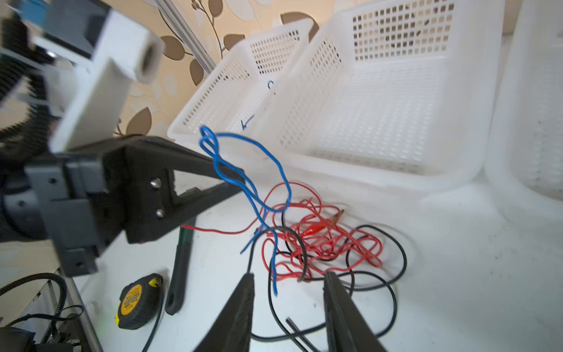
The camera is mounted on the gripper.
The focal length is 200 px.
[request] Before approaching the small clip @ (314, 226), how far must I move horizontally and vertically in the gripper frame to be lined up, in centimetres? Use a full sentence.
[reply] To line the gripper up with the small clip @ (314, 226) in its own frame, it should move 3.8cm right and 9.5cm down.
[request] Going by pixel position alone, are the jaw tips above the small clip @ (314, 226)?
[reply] No.
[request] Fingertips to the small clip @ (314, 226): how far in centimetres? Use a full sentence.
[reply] Measured from the fingertips, the small clip @ (314, 226) is 17.6cm away.
